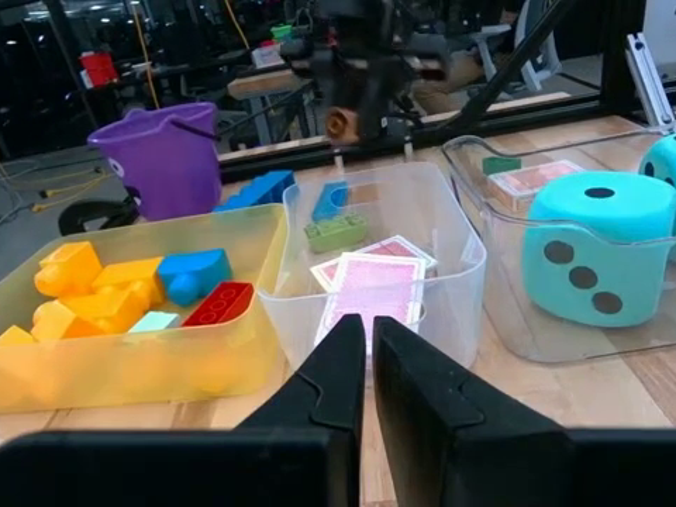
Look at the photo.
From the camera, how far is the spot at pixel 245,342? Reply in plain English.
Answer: 29.5 cm or so.
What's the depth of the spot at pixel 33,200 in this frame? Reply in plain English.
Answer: It's about 387.2 cm away.
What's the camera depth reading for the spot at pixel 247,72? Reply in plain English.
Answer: It's about 214.1 cm away.
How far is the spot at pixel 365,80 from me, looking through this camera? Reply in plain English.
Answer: 45.3 cm from the camera.
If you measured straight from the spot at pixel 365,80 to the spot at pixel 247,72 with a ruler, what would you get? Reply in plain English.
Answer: It comes to 187.7 cm.
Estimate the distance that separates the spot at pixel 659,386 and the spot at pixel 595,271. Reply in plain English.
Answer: Best guess: 7.6 cm.
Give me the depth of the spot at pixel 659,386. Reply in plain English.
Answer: Roughly 26.0 cm from the viewpoint.
